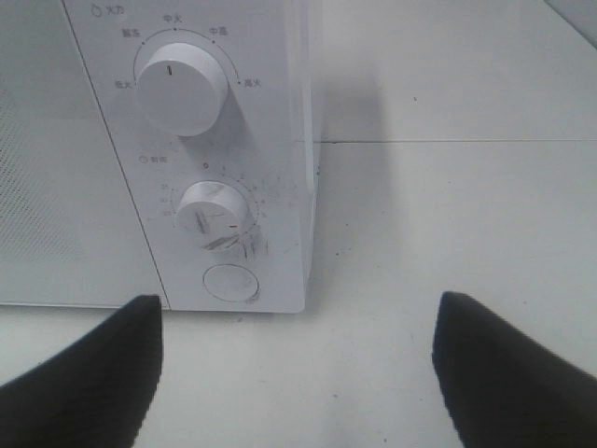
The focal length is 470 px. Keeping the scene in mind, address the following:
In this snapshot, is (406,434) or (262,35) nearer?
(262,35)

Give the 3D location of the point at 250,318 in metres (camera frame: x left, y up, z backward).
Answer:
(0.035, -0.082, -0.338)

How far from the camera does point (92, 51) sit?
213mm

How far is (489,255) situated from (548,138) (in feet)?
0.709

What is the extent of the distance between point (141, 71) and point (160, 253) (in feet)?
0.420

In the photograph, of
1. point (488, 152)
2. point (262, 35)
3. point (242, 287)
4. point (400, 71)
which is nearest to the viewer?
point (262, 35)

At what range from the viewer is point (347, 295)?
35.2 centimetres

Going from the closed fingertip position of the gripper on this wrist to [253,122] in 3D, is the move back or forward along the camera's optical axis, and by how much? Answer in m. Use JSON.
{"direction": "forward", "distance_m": 0.107}

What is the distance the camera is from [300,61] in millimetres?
239

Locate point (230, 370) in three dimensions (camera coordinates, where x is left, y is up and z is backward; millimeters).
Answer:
(44, -107, -306)

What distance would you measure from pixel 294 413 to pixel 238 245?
10.6 centimetres

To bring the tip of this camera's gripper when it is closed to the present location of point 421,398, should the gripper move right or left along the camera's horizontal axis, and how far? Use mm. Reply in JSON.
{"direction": "right", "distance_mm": 74}

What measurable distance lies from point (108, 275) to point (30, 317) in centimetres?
9.0

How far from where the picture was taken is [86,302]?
32.9 centimetres

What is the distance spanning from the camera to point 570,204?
1.401ft

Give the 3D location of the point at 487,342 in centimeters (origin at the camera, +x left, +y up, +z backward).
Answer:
(-3.7, -2.7, -9.3)

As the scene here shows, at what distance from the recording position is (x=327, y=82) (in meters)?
0.652

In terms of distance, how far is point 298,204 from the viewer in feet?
0.853

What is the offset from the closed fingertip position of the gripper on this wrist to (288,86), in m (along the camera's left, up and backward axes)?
(0.005, 0.087, -0.096)

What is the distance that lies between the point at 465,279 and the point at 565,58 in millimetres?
493

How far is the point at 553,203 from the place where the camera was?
1.412ft

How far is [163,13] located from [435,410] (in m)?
0.258

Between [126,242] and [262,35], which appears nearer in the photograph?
[262,35]

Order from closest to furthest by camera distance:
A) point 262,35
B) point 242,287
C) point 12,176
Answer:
point 262,35 → point 12,176 → point 242,287

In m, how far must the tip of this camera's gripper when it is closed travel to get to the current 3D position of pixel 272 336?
0.214

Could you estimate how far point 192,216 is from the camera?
0.809ft

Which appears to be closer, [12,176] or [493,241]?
[12,176]
